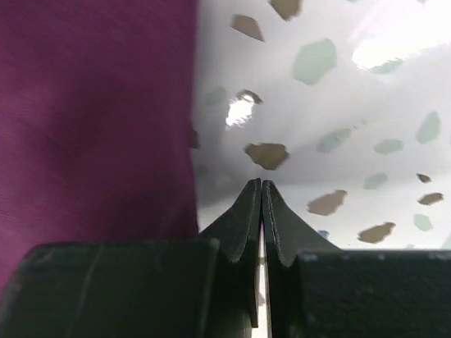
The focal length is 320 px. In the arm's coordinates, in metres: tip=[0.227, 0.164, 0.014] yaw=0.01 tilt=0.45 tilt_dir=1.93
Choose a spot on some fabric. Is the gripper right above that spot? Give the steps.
Fabric: pixel (124, 11)
Spot straight below the gripper: (264, 179)
Offset right in the picture ≈ -0.038 m
Offset up in the picture ≈ 0.077 m
Picture right, in the arm's axes = (cos(yaw), sin(yaw)) = (cos(0.01), sin(0.01)) = (1.000, 0.010)
Picture up, in the arm's axes = (-sin(yaw), cos(yaw)) = (-0.010, 1.000)
Move = offset right × picture right + offset up × picture up = -0.038 × (1.000, 0.010) + 0.077 × (-0.010, 1.000) = (-0.039, 0.077) m
Goal = tip + move = (0.227, 0.164) + (-0.039, 0.077) = (0.188, 0.241) m
Distance to move = √((-0.039)² + 0.077²) = 0.086 m
Lined up (within 0.02 m)? 0.086 ≥ 0.02, so no
